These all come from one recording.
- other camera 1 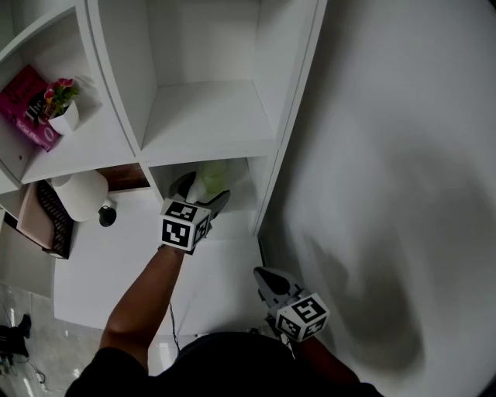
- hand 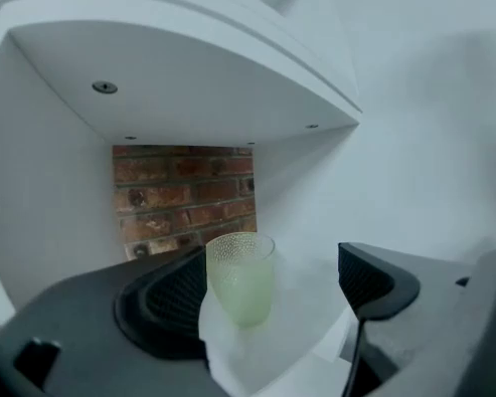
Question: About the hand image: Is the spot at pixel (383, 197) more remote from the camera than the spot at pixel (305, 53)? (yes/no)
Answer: Yes

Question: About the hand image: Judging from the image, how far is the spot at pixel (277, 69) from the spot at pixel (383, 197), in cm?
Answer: 17 cm

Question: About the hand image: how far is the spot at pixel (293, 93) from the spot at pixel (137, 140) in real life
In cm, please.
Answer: 21 cm

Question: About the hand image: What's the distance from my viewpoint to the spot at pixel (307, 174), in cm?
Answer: 21 cm

